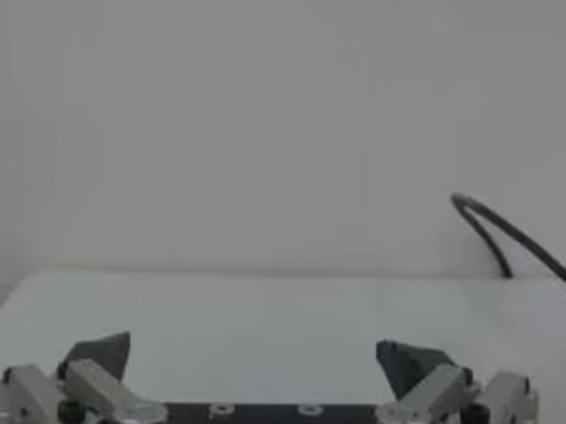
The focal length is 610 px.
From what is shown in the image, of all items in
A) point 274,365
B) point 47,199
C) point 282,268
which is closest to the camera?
point 274,365

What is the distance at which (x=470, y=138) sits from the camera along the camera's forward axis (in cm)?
55.1

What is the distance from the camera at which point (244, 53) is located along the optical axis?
50.7 centimetres

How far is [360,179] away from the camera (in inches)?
21.95

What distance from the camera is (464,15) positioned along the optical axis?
50.8 cm

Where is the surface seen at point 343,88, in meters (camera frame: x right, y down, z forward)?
(0.050, -0.105, 0.525)

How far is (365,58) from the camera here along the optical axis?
51.7cm

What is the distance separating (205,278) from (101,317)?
0.362ft

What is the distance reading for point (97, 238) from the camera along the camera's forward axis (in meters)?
0.551

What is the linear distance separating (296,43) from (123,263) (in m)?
0.252

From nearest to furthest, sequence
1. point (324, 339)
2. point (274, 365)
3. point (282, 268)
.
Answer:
point (274, 365) < point (324, 339) < point (282, 268)

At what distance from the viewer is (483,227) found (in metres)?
0.586

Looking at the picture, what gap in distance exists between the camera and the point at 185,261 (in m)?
0.568

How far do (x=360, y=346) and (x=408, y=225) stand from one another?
0.473 ft

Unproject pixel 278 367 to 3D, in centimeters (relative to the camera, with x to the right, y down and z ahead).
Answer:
(-0.5, 11.3, 45.0)

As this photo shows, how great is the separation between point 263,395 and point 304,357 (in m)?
0.057

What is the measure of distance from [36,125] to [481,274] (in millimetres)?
433

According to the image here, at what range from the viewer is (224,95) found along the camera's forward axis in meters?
0.519

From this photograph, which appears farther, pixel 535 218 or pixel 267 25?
pixel 535 218

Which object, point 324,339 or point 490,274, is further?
point 490,274

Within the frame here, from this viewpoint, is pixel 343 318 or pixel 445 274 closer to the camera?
pixel 343 318

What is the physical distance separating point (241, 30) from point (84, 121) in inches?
6.08

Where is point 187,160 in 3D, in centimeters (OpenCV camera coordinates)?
(-8.6, -4.5, 53.6)
